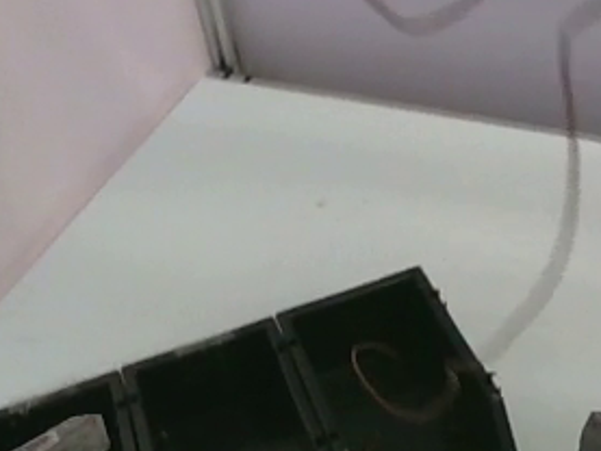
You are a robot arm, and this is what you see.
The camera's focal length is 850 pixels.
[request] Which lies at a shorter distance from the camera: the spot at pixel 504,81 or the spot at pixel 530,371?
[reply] Of the spot at pixel 504,81 and the spot at pixel 530,371, the shallower in depth is the spot at pixel 530,371.
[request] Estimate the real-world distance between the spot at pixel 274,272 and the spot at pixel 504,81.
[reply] As the crow flies, the spot at pixel 274,272 to the spot at pixel 504,81 is 35.8 centimetres.
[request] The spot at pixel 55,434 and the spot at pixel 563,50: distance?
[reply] Going straight from the spot at pixel 55,434 to the spot at pixel 563,50 covers 85.4 centimetres.
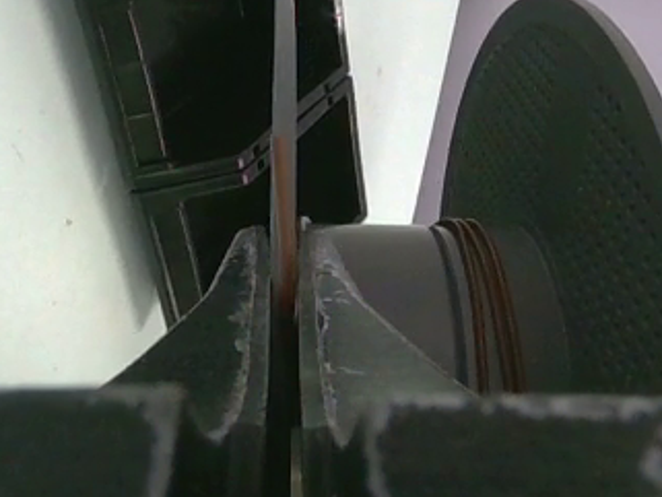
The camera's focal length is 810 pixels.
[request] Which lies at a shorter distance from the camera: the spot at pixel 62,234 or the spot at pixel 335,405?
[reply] Of the spot at pixel 62,234 and the spot at pixel 335,405, the shallower in depth is the spot at pixel 335,405.
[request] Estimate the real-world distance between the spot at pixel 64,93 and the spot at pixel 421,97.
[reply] As the crow flies, the spot at pixel 64,93 to the spot at pixel 421,97 is 53.4 centimetres.
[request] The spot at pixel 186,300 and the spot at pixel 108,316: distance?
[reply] Going straight from the spot at pixel 186,300 to the spot at pixel 108,316 covers 5.0 centimetres.
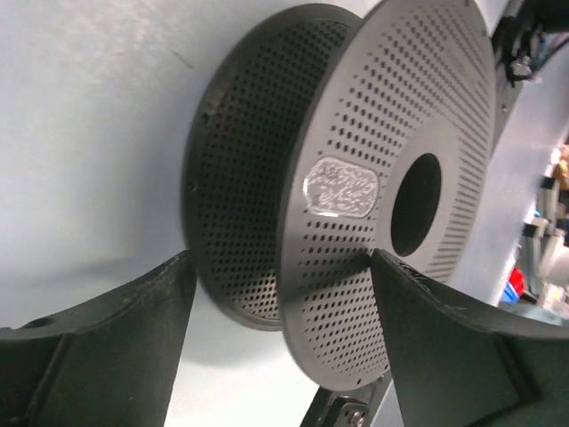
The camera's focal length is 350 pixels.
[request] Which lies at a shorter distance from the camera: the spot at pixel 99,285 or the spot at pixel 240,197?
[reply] Of the spot at pixel 99,285 and the spot at pixel 240,197, the shallower in depth is the spot at pixel 99,285.
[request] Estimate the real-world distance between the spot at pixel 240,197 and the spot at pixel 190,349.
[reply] As the crow flies, the spot at pixel 240,197 to the spot at pixel 190,349 is 8.4 centimetres.
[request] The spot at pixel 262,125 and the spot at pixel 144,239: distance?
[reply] Going straight from the spot at pixel 262,125 to the spot at pixel 144,239 covers 7.7 centimetres.
